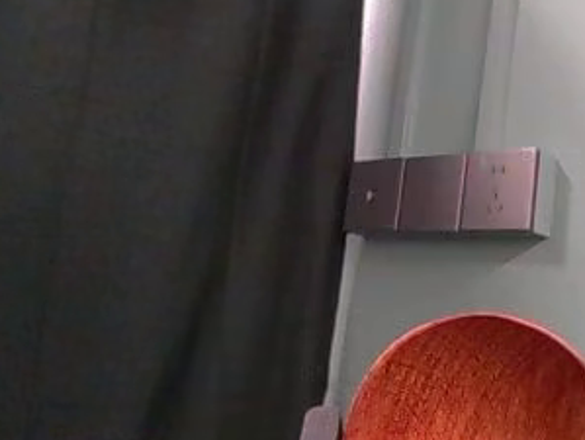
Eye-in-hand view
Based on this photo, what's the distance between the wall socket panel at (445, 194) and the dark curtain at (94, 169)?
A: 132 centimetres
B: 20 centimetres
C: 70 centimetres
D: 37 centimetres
D: 37 centimetres

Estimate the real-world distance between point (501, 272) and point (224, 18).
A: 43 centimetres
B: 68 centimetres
A: 43 centimetres

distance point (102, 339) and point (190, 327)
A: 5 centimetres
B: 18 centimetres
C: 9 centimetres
C: 9 centimetres

